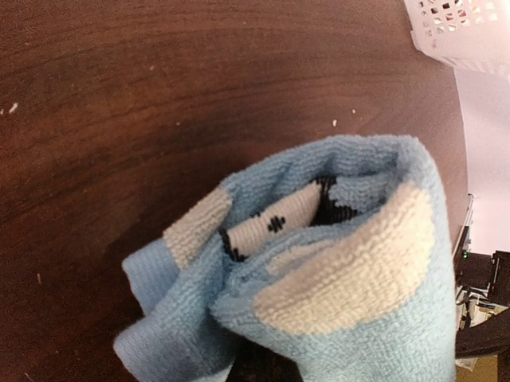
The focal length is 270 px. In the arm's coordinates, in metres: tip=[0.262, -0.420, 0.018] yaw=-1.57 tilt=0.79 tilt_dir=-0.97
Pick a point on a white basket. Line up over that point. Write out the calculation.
White basket: at (464, 33)
Where the gripper would land: (249, 328)
Error right in the picture ~ 0.187 m
Error up in the picture ~ 0.203 m
Picture right, in the arm's axes = (cos(yaw), sin(yaw)) = (cos(-1.57), sin(-1.57)) = (0.001, -1.000)
Picture up, in the arm's axes = (-sin(yaw), cos(yaw)) = (1.000, 0.001)
Move = error right * picture right + error up * picture up = 0.187 * (0.001, -1.000) + 0.203 * (1.000, 0.001) = (0.203, -0.187) m
Goal = tip + move = (0.262, -0.420) + (0.203, -0.187) = (0.465, -0.607) m
Distance to move = sqrt(0.203**2 + (-0.187)**2) = 0.276 m
Lined up to begin with (within 0.02 m)? 0.276 >= 0.02, so no
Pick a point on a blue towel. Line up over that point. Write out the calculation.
Blue towel: at (314, 258)
Where the gripper would land: (249, 328)
Error right in the picture ~ -0.015 m (measured parallel to the ground, though from here the point appears right of the landing spot)
Error up in the picture ~ 0.040 m
Picture right, in the arm's axes = (cos(yaw), sin(yaw)) = (cos(-1.57), sin(-1.57)) = (0.001, -1.000)
Picture up, in the arm's axes = (-sin(yaw), cos(yaw)) = (1.000, 0.001)
Move = error right * picture right + error up * picture up = -0.015 * (0.001, -1.000) + 0.040 * (1.000, 0.001) = (0.040, 0.015) m
Goal = tip + move = (0.262, -0.420) + (0.040, 0.015) = (0.302, -0.405) m
Distance to move = sqrt(0.040**2 + 0.015**2) = 0.043 m
Lined up to begin with (within 0.02 m)? 0.043 >= 0.02, so no
